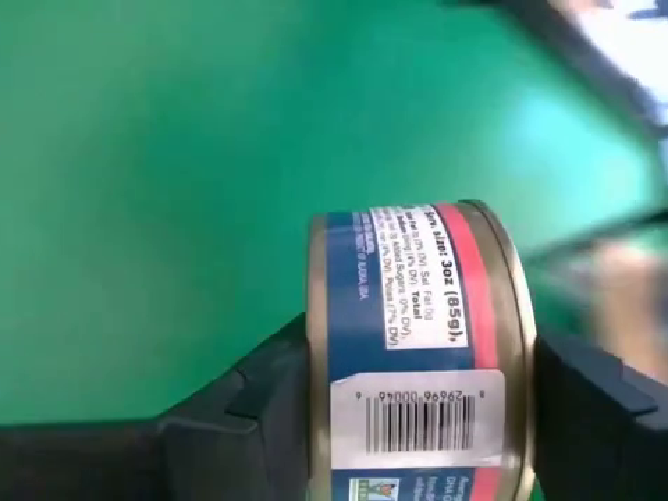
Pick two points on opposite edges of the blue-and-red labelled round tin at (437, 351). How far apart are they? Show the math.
True size ≈ 4.1 cm
Opposite edges: (312, 351), (532, 351)
Apparent size = 532 − 312 = 220 px
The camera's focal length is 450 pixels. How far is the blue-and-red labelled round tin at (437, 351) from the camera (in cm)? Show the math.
Depth = focal length × true size / apparent size = 450 × 4.1 / 220 = 8.4 cm
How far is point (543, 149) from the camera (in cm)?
34.6
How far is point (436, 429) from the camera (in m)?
0.09
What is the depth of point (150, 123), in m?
0.19
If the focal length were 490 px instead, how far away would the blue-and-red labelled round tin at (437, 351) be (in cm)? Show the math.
Depth = focal length × true size / apparent size = 490 × 4.1 / 220 = 9.1 cm
